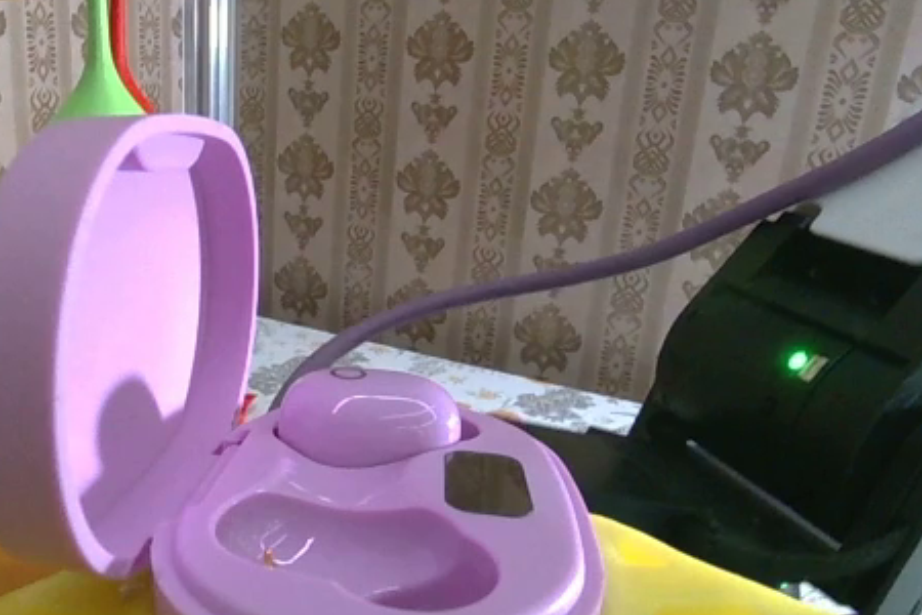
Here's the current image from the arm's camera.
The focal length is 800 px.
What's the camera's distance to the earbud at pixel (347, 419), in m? 0.088
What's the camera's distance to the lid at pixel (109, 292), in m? 0.080
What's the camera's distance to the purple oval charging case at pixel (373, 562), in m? 0.071
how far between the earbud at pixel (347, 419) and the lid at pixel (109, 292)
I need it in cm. 2.9
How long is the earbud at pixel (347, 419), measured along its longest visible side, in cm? 2.1
